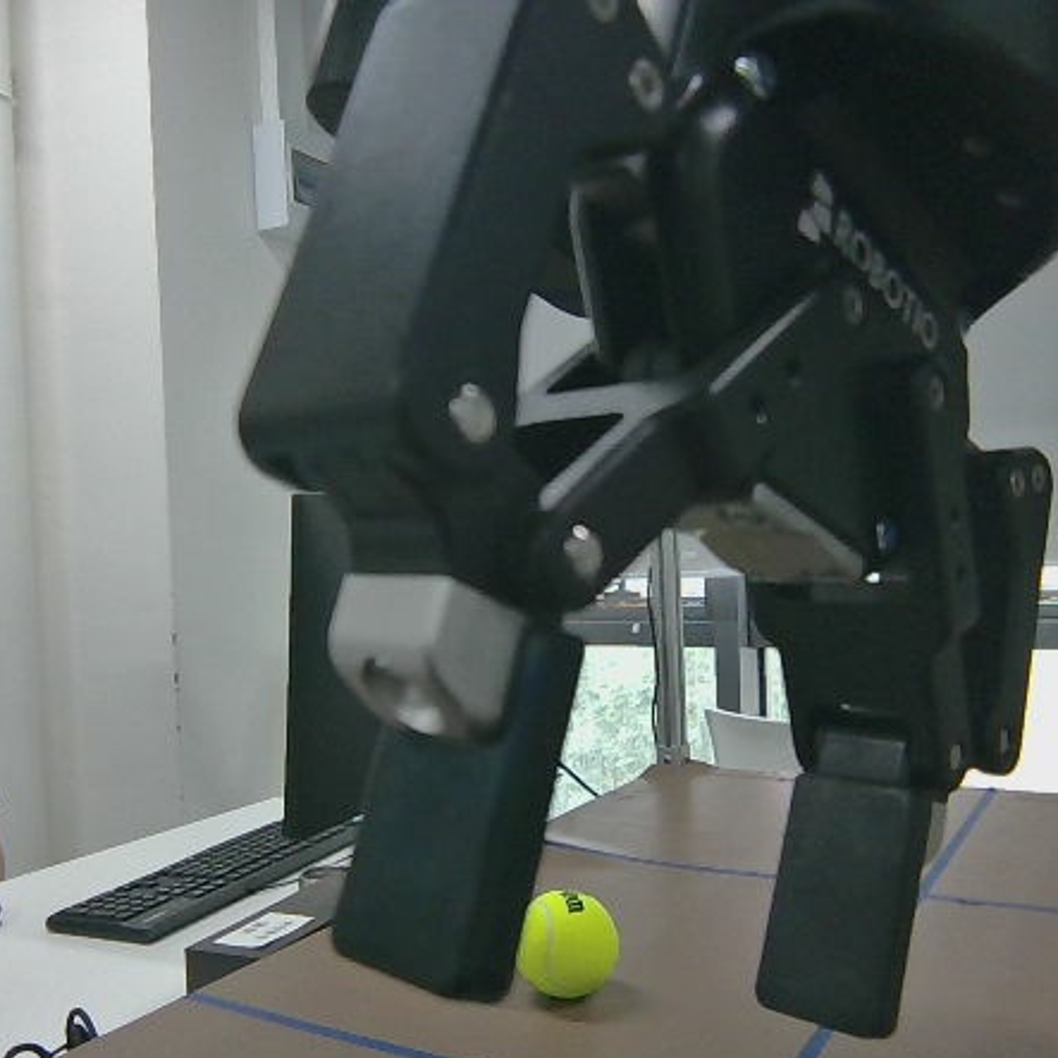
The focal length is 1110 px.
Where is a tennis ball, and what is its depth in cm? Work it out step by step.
Pixel: (569, 944)
Endpoints: (567, 892), (567, 997)
Apparent span = 997 - 892 = 105 px
True span: about 6.5 cm
Depth = focal length * true span / apparent span = 1110 * 6.5 / 105 = 68.7 cm
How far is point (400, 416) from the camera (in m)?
0.101
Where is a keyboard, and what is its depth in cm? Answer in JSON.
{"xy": [208, 882], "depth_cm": 127.9}
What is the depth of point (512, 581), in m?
0.115
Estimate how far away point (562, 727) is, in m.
0.120
